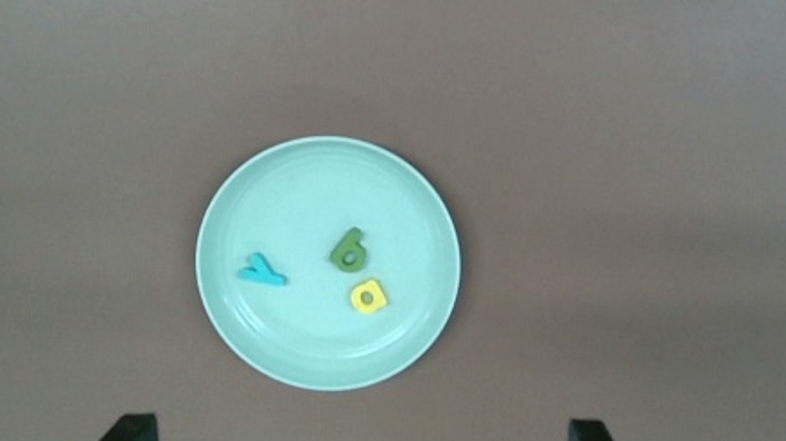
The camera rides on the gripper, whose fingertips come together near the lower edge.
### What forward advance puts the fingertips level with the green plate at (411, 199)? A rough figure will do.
~37 cm

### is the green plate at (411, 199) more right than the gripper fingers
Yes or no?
yes

